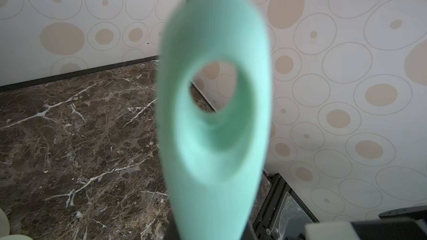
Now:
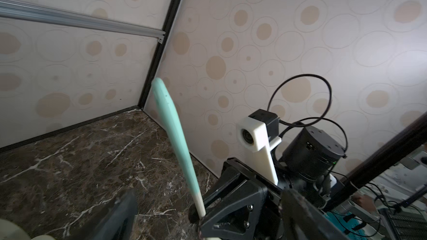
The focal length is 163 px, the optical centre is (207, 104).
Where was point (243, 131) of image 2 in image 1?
moved
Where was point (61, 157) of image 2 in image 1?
[74, 106]
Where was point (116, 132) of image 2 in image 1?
[140, 85]
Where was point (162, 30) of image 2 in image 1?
out of view
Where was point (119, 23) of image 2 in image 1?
out of view
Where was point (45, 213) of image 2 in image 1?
[48, 174]
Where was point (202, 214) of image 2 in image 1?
moved
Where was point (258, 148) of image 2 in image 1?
moved
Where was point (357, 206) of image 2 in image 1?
out of view
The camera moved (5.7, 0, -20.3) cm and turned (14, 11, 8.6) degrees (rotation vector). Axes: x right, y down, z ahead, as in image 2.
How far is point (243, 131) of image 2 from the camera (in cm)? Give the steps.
In image 1: it moved, so can't triangulate
Depth by eye ~ 20.2 cm
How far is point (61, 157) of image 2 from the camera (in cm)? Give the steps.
In image 1: (74, 106)
Lens distortion: small
Without the rotation = (74, 106) rotated by (-14, -11, -8.6) degrees = (7, 181)
Shift in x = 7 - 61 = -54 px
Pixels from centre = 7 - 207 = -200 px
Depth = (focal length * move right - pixels from centre * move ahead) / shift = (163 * 5.7 - (-200) * (-20.3)) / (-54) = (929.1 - 4060) / (-54) = -3130.9 / (-54) = 58.0 cm
